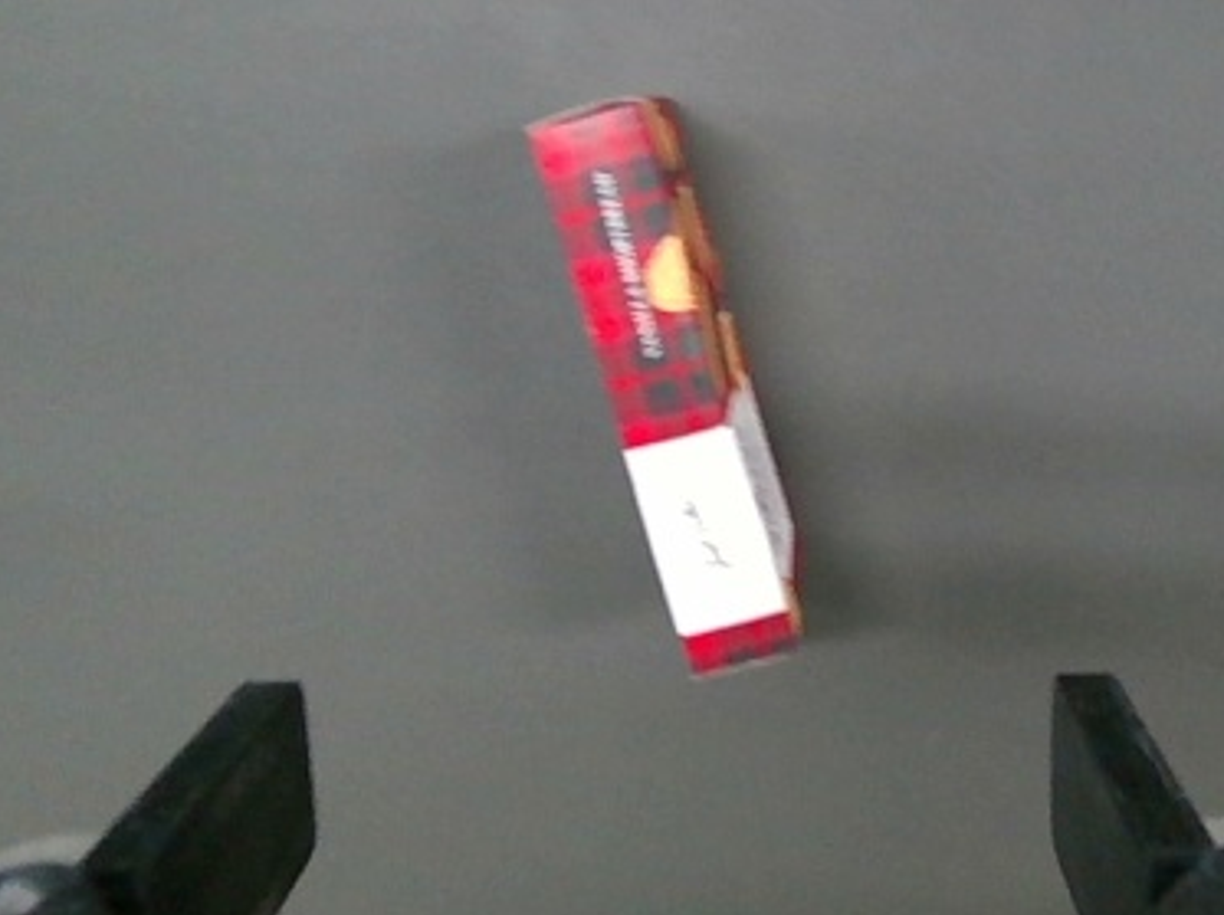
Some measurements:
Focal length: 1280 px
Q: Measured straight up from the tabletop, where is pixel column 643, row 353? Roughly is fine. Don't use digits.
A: One hundred one millimetres
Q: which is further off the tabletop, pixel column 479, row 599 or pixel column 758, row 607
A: Pixel column 758, row 607
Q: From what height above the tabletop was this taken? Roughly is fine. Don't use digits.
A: Five hundred forty-nine millimetres
